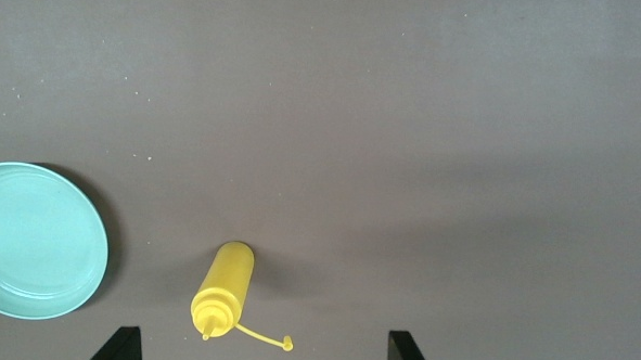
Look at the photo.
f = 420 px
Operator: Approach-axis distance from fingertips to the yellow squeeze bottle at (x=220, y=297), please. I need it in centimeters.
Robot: I'd say 21.9 cm.
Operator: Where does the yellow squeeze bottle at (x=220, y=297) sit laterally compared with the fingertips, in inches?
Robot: Maybe 2.3 in to the left.
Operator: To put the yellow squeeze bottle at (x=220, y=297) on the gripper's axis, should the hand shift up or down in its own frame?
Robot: It's down in the gripper's frame.
